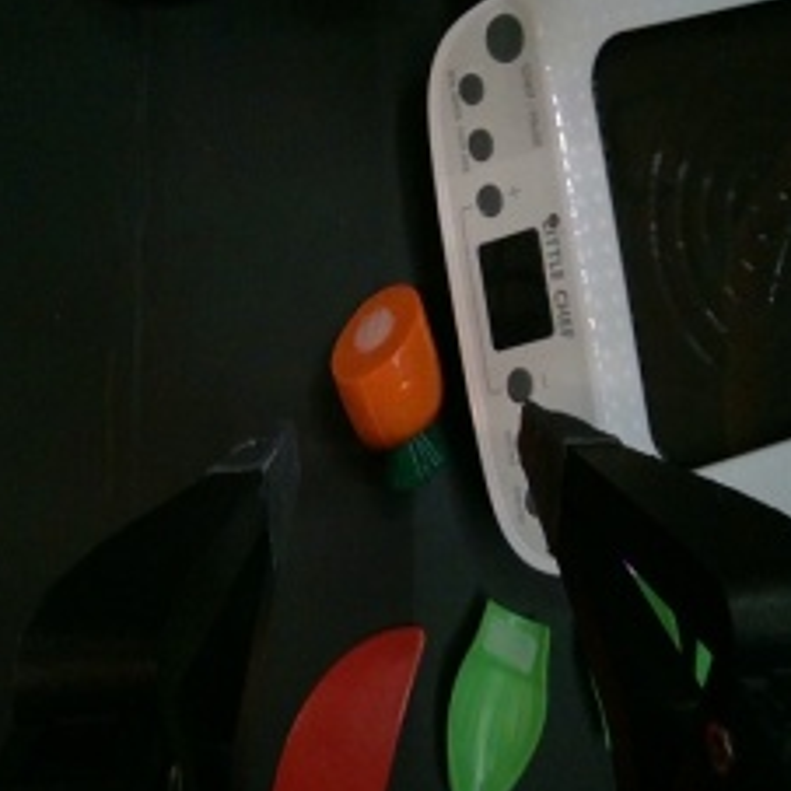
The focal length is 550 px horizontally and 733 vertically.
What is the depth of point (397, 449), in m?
0.188
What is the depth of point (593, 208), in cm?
18.3
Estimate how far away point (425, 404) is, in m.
0.184
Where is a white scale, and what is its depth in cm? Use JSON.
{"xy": [684, 211], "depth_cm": 18.9}
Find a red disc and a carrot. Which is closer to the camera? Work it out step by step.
Red disc: at (355, 743), depth ≈ 19.9 cm
Carrot: at (383, 365), depth ≈ 17.8 cm
Compare the depths: 17.8 < 19.9
Answer: carrot
